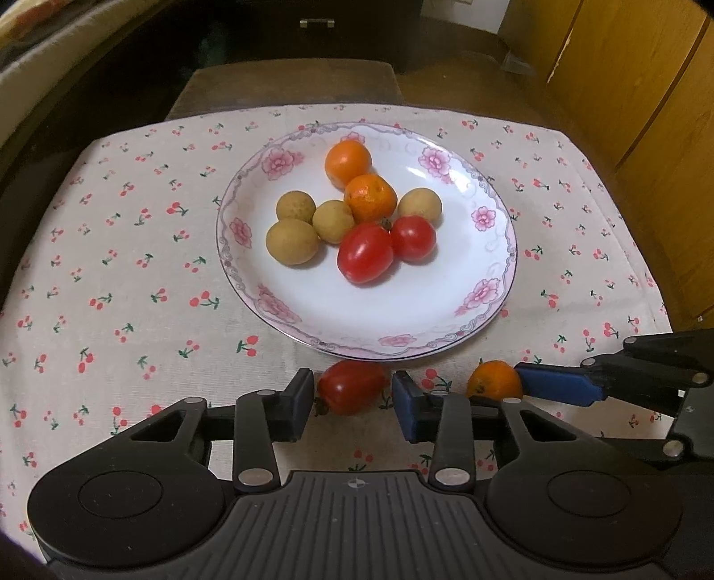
Distance, the red tomato at (351, 387) to the floral plate at (446, 321)?
Answer: approx. 2.5 inches
How far from the camera would you say the cherry-print cloth at (134, 268) is?
Answer: approx. 7.7 inches
Could you tell me how far apart the cherry-print cloth at (134, 268) and the surface at (325, 134) really are?
Answer: approx. 6.7 inches
Order the floral plate at (446, 321) and the red tomato at (351, 387) by distance to the camera: which is closest?
Answer: the red tomato
From the camera, how far is the surface at (164, 380)?
Answer: approx. 6.5 inches
How far off is the surface at (325, 134) from whoever took this picture?
Answer: approx. 9.0 inches
What distance is the surface at (285, 396) from the camera at?
Answer: approx. 4.4 inches
Between the surface at (281, 323) and the surface at (122, 171), which is further from where the shot was taken?
Answer: the surface at (122, 171)
